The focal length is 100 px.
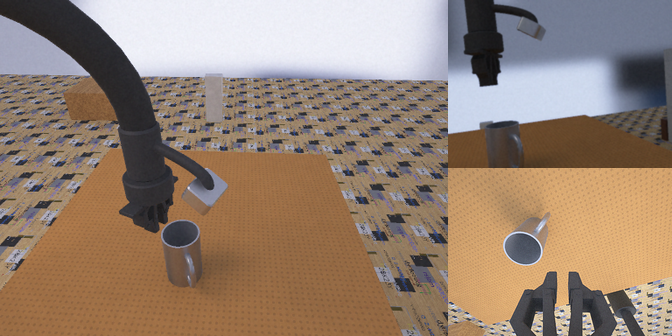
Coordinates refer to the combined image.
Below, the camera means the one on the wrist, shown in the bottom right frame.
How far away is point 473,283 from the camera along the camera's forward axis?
0.38 metres

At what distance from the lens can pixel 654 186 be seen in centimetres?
23.0

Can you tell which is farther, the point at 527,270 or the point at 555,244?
the point at 527,270

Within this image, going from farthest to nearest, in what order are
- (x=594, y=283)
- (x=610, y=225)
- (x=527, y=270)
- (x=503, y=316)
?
(x=503, y=316)
(x=594, y=283)
(x=527, y=270)
(x=610, y=225)

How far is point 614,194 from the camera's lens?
0.780 feet

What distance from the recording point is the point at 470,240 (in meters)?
0.29

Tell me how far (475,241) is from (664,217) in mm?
514

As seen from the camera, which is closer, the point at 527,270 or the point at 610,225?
the point at 610,225

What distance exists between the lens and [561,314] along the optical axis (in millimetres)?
2169

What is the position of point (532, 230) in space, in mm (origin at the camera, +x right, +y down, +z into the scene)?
(-50, -39, 186)

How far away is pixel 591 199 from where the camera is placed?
24.3 cm

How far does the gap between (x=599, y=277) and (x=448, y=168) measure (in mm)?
483

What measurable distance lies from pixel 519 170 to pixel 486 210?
4.87 inches

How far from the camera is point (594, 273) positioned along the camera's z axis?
0.36 meters

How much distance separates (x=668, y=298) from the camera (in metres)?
1.90

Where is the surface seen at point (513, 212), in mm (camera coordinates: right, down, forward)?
(-116, -99, 257)

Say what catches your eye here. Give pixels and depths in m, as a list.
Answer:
- mug (525, 243): 0.264 m

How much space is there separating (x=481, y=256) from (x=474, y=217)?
121 mm
